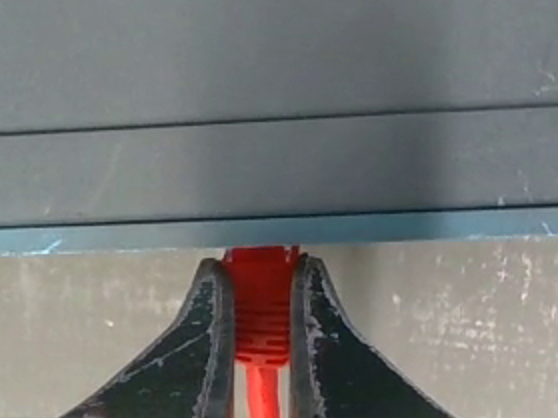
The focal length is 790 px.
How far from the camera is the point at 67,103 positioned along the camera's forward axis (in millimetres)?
121

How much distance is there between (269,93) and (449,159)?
29 millimetres

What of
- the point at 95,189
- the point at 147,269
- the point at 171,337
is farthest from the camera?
the point at 147,269

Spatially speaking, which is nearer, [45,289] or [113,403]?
[113,403]

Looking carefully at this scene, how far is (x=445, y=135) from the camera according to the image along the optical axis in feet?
0.383

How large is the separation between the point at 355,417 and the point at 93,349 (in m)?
0.119

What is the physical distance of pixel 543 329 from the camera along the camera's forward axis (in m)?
0.173

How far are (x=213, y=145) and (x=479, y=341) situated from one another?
0.086 meters

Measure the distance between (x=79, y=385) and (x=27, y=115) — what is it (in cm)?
8.7

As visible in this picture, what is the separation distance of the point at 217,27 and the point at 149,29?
10 millimetres

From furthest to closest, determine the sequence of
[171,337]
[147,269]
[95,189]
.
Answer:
[147,269] → [95,189] → [171,337]

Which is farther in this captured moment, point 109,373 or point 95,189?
point 109,373

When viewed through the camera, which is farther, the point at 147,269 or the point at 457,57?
the point at 147,269

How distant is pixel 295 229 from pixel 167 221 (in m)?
0.021

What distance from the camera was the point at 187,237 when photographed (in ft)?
0.416

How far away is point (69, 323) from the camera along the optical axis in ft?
0.601

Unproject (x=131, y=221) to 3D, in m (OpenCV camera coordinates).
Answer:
(-0.024, 0.002, 0.127)

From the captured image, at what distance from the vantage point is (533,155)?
117mm

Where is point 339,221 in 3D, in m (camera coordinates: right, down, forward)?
(0.009, 0.002, 0.123)

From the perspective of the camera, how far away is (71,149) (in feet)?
0.404

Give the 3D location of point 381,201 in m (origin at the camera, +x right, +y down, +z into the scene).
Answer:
(0.016, -0.001, 0.121)

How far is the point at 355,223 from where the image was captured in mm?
123

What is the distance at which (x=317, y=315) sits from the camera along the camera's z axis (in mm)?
112
